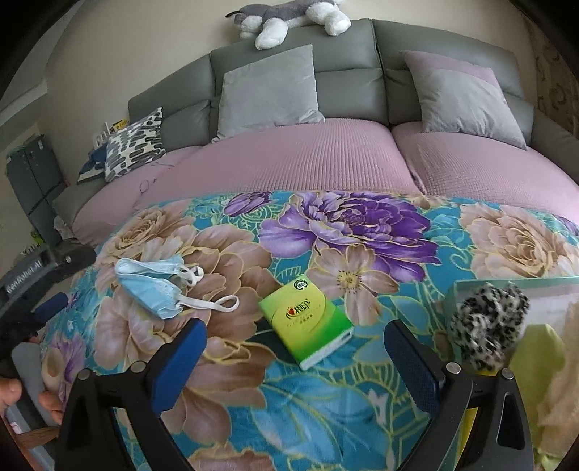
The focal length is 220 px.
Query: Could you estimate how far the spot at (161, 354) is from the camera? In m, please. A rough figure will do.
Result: 0.07 meters
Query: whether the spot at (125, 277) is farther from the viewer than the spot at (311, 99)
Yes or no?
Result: no
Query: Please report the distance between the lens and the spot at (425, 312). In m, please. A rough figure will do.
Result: 0.16 meters
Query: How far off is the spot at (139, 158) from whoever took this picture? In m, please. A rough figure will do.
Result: 0.82 meters
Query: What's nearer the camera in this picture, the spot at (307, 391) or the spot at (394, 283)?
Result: the spot at (307, 391)
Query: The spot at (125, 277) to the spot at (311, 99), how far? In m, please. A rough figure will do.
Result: 0.73 meters
